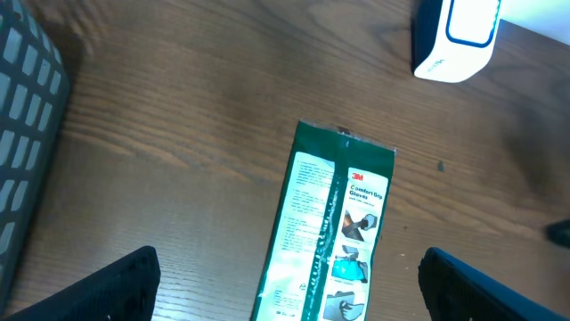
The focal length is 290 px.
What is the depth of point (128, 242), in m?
0.31
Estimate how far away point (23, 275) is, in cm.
28.8
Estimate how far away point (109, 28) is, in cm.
33.9
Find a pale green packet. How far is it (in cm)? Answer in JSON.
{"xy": [319, 259], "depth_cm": 34.4}
